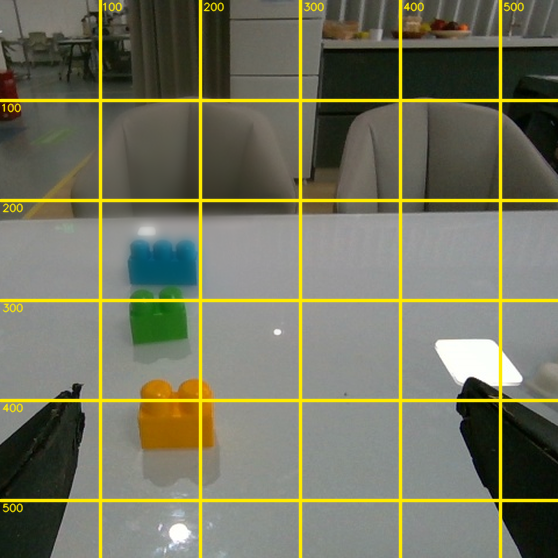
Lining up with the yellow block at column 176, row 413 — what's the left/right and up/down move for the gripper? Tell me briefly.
Just 4.2 cm left and 21.3 cm down.
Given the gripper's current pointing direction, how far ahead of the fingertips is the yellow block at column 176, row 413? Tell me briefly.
Still 20.1 cm.
